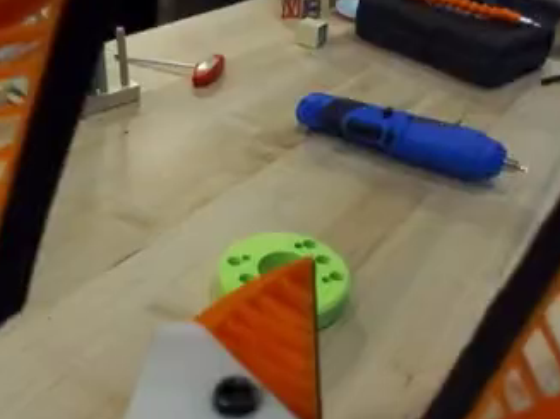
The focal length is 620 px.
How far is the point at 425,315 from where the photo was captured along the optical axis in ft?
1.377

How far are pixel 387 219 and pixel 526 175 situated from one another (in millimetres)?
182

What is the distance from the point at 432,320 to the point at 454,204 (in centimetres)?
16.2

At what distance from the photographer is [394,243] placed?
0.489 meters

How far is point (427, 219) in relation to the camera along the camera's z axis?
522mm

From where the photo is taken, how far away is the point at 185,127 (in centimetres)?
62.3

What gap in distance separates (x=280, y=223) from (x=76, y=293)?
164mm

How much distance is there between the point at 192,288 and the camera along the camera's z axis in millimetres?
424

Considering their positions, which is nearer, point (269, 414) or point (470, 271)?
point (269, 414)

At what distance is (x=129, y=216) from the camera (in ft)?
1.604

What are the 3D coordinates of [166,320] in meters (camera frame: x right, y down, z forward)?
(-0.071, 0.071, 0.396)

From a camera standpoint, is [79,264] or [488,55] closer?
[79,264]

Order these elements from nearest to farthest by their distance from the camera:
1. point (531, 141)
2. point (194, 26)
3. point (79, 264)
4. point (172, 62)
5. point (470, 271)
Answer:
point (79, 264) → point (470, 271) → point (531, 141) → point (172, 62) → point (194, 26)

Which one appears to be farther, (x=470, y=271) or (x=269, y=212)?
(x=269, y=212)

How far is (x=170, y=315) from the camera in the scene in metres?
0.399

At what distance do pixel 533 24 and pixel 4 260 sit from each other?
2.685ft

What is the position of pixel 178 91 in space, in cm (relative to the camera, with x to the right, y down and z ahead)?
(-10.8, -12.7, 69.2)

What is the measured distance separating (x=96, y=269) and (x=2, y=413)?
0.406ft

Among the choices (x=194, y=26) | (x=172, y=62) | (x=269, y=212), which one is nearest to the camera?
(x=269, y=212)

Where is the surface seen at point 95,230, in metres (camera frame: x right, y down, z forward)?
(-0.136, 0.016, 0.471)

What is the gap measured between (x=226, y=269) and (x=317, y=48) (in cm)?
52.0

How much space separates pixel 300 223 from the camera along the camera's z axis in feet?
1.641

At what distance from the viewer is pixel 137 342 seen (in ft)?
1.239
